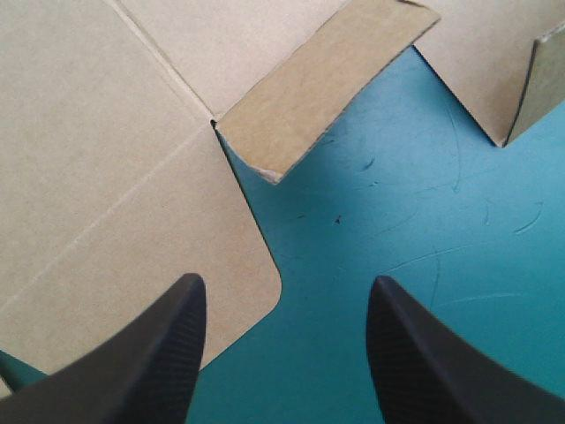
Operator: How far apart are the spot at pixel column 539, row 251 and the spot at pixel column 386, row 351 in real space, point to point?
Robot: 16.3 cm
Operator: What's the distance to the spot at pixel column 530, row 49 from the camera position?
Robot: 21.1 cm
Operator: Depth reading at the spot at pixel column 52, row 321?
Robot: 24.6 cm
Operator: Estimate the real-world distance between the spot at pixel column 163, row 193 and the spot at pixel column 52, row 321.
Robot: 9.8 cm
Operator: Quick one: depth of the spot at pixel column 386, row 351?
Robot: 10.2 cm
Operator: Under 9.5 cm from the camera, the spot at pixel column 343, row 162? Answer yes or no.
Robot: no
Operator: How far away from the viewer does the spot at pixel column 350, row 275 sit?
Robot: 23.3 cm
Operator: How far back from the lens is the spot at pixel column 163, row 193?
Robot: 23.2 cm
